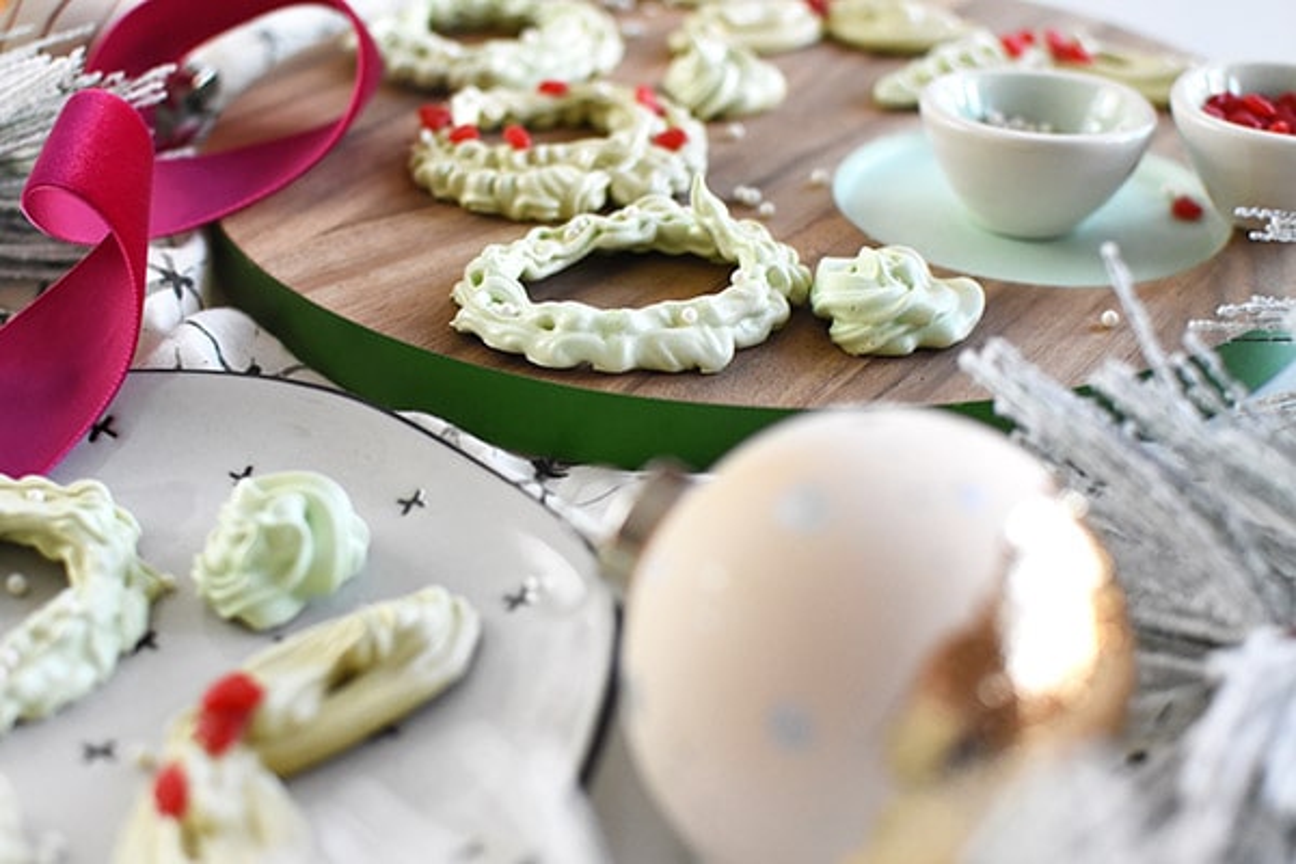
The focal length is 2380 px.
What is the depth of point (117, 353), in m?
0.508
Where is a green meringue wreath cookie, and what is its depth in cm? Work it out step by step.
Position in the image: (633, 327)
Endpoints: (461, 305), (811, 275)
Size in pixels = sqrt((811 - 461)^2 + (305 - 275)^2) = 351 px
Real size: about 7.6 cm
Distance from the camera = focal length * real size / size in pixels = 2380 * 7.6 / 351 = 51.5 cm
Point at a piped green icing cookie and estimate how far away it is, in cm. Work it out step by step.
Position in the image: (279, 547)
Endpoints: (204, 599), (348, 500)
Size in pixels = sqrt((348 - 204)^2 + (599 - 500)^2) = 175 px
Real size: about 3.3 cm
Distance from the camera = focal length * real size / size in pixels = 2380 * 3.3 / 175 = 44.9 cm
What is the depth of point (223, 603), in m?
0.447
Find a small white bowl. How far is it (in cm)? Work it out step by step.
Position in the image: (1035, 143)
Endpoints: (929, 139), (1145, 150)
Size in pixels = sqrt((1145 - 929)^2 + (150 - 139)^2) = 216 px
Real size: about 5.1 cm
Distance from the camera = focal length * real size / size in pixels = 2380 * 5.1 / 216 = 56.2 cm
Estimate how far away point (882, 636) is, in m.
0.363
